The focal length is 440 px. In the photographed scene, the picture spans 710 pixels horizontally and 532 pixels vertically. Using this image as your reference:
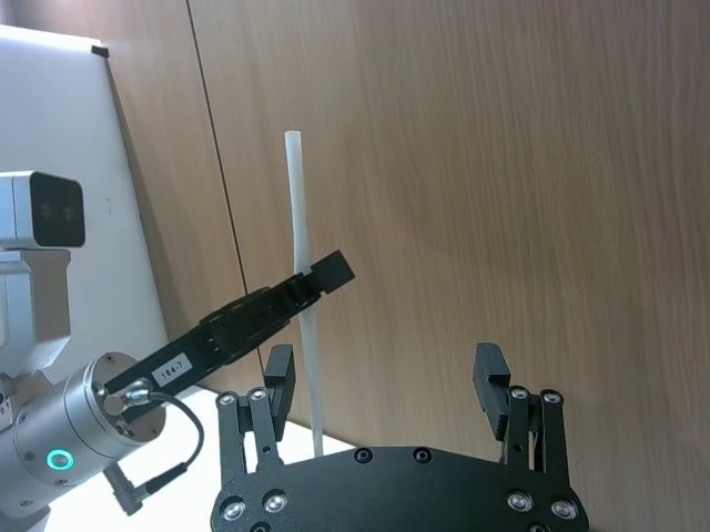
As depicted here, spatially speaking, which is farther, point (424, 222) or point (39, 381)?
point (424, 222)

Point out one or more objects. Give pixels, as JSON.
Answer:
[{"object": "straw", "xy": [297, 212]}]

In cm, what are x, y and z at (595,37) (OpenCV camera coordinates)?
(14.6, -13.8, 25.9)

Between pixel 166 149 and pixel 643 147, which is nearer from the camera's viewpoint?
pixel 643 147

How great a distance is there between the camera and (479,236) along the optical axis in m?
0.35

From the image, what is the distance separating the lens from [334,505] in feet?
0.35

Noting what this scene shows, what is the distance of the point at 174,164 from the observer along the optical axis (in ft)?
2.25

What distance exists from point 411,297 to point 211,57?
399mm

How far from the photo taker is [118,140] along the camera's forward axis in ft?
2.61

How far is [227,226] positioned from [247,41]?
243 mm

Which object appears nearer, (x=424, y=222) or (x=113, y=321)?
(x=424, y=222)

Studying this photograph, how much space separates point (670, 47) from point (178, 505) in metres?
0.61

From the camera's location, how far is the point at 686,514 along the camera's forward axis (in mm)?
284

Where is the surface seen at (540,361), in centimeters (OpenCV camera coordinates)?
(14.4, 7.3, 33.3)

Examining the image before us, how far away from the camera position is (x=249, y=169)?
54.8 cm

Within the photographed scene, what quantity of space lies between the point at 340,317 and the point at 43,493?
30.4 cm

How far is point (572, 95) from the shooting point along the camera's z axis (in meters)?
0.28

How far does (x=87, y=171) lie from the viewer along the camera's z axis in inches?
29.98
